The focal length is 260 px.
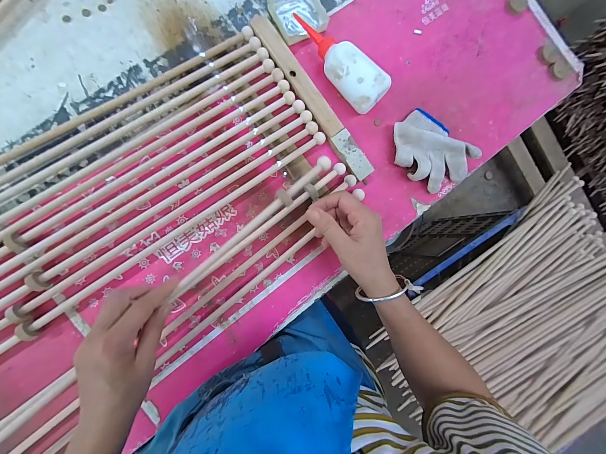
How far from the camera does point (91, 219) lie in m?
0.36

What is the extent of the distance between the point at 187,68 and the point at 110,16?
0.13 m

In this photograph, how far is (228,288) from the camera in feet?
1.26

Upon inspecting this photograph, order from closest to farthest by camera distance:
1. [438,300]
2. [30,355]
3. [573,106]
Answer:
1. [30,355]
2. [438,300]
3. [573,106]

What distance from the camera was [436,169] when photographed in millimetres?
416

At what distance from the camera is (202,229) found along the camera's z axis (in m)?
0.38

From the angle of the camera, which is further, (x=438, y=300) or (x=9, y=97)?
(x=438, y=300)

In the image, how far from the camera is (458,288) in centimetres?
68.0

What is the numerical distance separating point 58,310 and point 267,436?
33.8 centimetres

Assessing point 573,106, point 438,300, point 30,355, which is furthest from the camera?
point 573,106

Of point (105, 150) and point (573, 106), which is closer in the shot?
point (105, 150)

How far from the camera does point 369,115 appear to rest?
0.43 m

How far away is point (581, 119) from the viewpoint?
105.6cm

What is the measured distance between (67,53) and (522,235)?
1035 millimetres

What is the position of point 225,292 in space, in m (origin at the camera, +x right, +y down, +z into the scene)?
(-0.115, 0.098, 0.383)

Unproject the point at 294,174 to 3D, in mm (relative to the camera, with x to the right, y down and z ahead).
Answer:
(-14, -82, 405)

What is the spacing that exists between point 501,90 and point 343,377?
54.5cm

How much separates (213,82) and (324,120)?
0.18 metres

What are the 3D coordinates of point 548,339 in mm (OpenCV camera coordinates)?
(660, 303, 695)

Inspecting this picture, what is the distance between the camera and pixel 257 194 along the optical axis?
0.40m

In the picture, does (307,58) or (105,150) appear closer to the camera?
(105,150)

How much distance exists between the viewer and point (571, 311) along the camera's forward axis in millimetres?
695

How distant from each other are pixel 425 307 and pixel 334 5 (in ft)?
2.23
